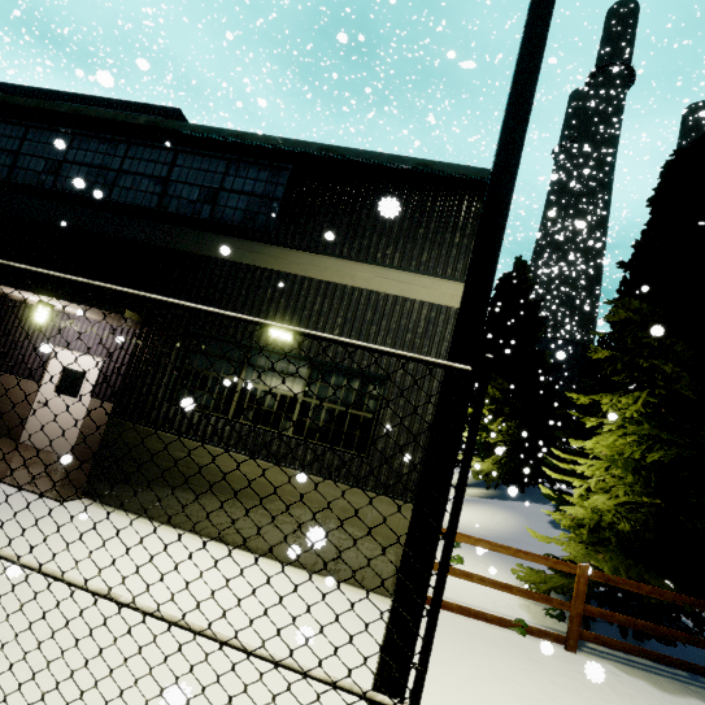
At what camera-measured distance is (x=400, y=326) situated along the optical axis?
24.7 feet

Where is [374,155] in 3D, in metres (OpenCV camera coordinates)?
(0.45, -3.85, 8.12)

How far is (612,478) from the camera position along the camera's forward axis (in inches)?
306

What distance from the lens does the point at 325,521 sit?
707 cm

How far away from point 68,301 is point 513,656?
960 cm

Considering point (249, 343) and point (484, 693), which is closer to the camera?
point (484, 693)

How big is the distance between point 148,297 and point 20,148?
1069 centimetres

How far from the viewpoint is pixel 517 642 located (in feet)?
20.7

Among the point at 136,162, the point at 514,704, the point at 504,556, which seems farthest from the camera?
the point at 504,556

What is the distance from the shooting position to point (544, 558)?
676 centimetres

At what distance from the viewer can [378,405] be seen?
7.46m

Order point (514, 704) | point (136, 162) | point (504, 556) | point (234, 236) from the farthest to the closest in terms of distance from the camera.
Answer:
1. point (504, 556)
2. point (136, 162)
3. point (234, 236)
4. point (514, 704)

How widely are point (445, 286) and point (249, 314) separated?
147 inches

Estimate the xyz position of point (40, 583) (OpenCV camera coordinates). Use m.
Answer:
(-3.48, 2.59, 4.75)

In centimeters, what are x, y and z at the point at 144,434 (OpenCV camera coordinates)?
(-386, 152, 787)

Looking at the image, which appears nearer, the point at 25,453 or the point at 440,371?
the point at 440,371

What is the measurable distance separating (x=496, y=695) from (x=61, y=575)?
4948 mm

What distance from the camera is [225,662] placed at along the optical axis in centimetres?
416

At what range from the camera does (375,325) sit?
24.9 ft

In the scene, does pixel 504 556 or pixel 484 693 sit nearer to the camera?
pixel 484 693

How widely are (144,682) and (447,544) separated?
11.3 ft

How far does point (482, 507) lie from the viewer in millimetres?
17118

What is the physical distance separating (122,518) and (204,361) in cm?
304
